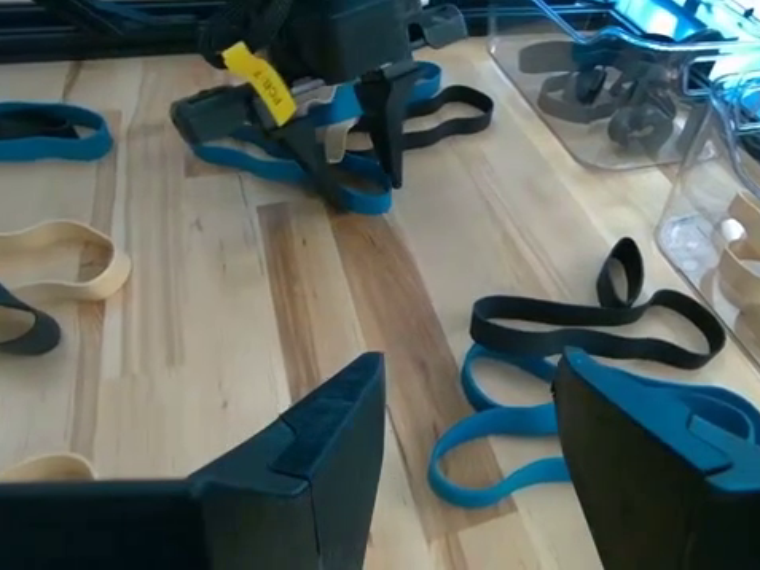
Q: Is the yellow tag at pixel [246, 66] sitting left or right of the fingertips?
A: I'm going with left.
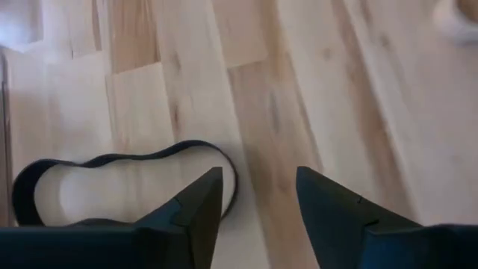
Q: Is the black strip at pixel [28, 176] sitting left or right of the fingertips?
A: I'm going with left.
